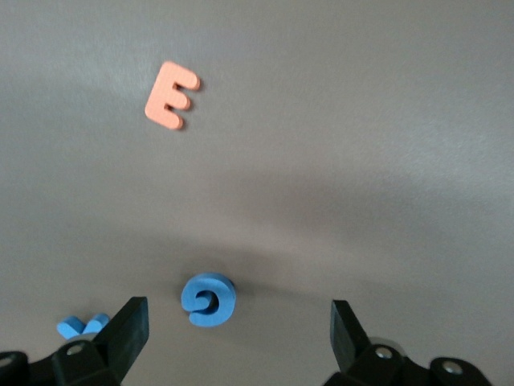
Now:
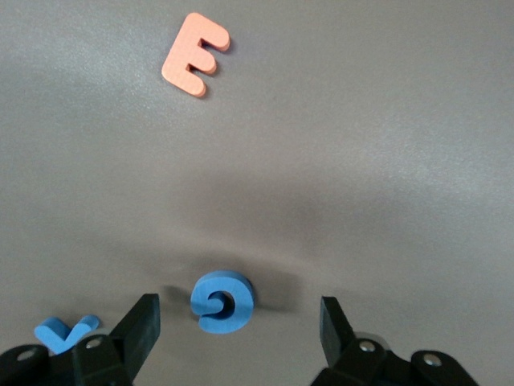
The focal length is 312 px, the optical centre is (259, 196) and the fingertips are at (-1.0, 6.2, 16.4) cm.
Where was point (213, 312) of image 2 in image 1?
[201, 309]
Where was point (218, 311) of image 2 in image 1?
[205, 308]
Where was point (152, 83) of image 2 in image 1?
[137, 120]
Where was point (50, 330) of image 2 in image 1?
[69, 326]
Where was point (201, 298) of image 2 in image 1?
[190, 297]
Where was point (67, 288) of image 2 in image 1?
[81, 291]
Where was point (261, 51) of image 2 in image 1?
[227, 88]
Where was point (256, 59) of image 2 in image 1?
[224, 95]
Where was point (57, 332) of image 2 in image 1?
[75, 328]
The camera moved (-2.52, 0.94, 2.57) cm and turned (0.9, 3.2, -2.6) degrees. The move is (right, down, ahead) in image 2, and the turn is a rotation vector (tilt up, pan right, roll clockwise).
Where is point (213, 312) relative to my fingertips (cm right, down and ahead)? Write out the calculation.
Match in image 1: (201, 309)
Lens distortion: small
Without the rotation = (201, 309) rotated by (-0.9, -3.2, 2.6) degrees = (177, 313)
Parallax in x = 177 - 213 = -36 px
Pixels from centre = 177 - 259 = -82 px
Depth = (focal length · move right - pixels from centre · move ahead) / parallax = (312 · (-2.52) - (-82) · 2.57) / (-36) = (-786.24 - (-210.74)) / (-36) = -575.5 / (-36) = 16.0 cm
Right of the camera = (x - centre x) · depth / focal length = (213 - 259) · 16.0 / 312 = -2.4 cm
Down from the camera = (y - centre y) · depth / focal length = (312 - 196) · 16.0 / 312 = 5.9 cm
Offset = (right, down, depth) - fingertips = (-2.4, 5.9, 16.0) - (-1.0, 6.2, 16.4) = (-1.4, -0.3, -0.4) cm
If I closed now, would that point be between the fingertips? yes
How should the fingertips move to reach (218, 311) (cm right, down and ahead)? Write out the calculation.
Match in image 1: (205, 308)
Lens distortion: small
Without the rotation = (205, 308) rotated by (-0.9, -3.2, 2.6) degrees = (181, 312)
Parallax in x = 181 - 218 = -37 px
Pixels from centre = 181 - 259 = -78 px
Depth = (focal length · move right - pixels from centre · move ahead) / parallax = (312 · (-2.52) - (-78) · 2.57) / (-37) = (-786.24 - (-200.46)) / (-37) = -585.78 / (-37) = 15.8 cm
Right of the camera = (x - centre x) · depth / focal length = (218 - 259) · 15.8 / 312 = -2.1 cm
Down from the camera = (y - centre y) · depth / focal length = (311 - 196) · 15.8 / 312 = 5.8 cm
Offset = (right, down, depth) - fingertips = (-2.1, 5.8, 15.8) - (-1.0, 6.2, 16.4) = (-1.1, -0.4, -0.6) cm
If I closed now, would that point be between the fingertips? yes
